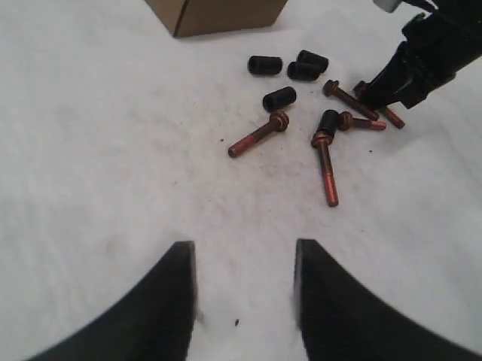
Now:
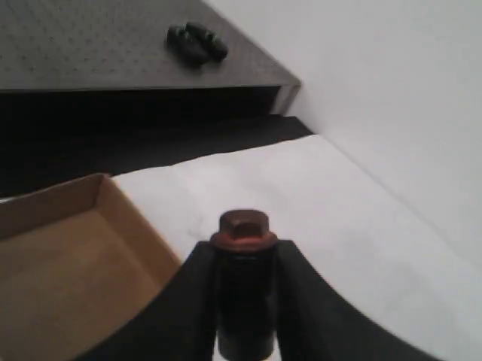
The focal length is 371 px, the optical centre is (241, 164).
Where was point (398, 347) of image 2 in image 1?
on the gripper
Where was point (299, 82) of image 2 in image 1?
out of view
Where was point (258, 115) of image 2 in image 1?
out of view
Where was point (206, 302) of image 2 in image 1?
on the gripper
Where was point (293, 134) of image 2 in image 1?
out of view
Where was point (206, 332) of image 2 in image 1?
on the gripper
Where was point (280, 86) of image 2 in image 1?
out of view
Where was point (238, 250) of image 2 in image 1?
moved
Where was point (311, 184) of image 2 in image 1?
out of view
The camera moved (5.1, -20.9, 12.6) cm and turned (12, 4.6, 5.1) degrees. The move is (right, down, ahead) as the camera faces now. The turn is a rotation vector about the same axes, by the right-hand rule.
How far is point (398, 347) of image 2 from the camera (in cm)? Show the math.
Same point in image 1: it moves with the camera, so can't triangulate
Depth ≈ 6.3 cm
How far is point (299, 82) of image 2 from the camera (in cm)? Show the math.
Same point in image 1: out of view, so can't triangulate
Depth ≈ 76.7 cm
